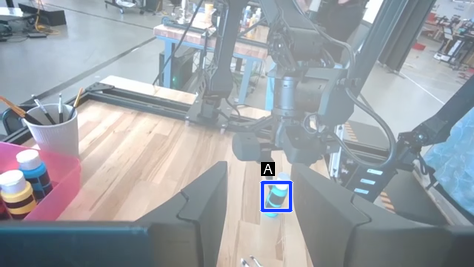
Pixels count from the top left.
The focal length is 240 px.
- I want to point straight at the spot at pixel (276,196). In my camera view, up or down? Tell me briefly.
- Shift down.
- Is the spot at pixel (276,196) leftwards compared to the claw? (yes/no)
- no
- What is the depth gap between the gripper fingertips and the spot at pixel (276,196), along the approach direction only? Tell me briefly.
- About 298 mm.
